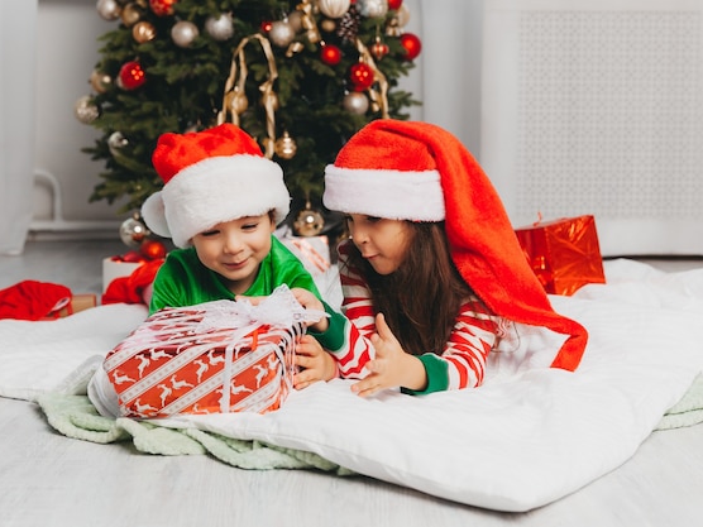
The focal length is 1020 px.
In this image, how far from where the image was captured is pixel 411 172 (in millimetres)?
1484

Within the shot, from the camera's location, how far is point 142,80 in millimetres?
2737

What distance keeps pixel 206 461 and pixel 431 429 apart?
296 millimetres

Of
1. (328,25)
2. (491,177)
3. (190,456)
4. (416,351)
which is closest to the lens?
(190,456)

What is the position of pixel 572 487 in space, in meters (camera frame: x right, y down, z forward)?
(0.26, 0.26, 1.21)

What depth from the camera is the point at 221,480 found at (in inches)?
49.8

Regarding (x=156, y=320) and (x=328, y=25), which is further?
(x=328, y=25)

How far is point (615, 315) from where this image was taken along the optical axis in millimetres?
1807

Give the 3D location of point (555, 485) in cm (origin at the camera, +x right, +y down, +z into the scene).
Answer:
(24, 26, 118)

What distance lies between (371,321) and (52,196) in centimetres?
239

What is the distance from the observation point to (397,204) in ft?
4.85

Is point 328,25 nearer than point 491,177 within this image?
Yes

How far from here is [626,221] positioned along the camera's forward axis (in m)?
3.34

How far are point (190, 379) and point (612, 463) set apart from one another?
559 millimetres

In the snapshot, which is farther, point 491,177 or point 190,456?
point 491,177

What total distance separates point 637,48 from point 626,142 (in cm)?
30

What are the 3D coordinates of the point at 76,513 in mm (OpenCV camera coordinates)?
(-314, 286, 1175)

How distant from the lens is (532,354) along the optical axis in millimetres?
1651

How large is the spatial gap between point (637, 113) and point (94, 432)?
7.84ft

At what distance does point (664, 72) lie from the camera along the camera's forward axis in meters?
3.29

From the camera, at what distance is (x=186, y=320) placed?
1453 millimetres

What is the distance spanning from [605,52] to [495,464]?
237 cm

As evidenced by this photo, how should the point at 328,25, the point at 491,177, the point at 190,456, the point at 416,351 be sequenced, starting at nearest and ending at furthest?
the point at 190,456, the point at 416,351, the point at 328,25, the point at 491,177
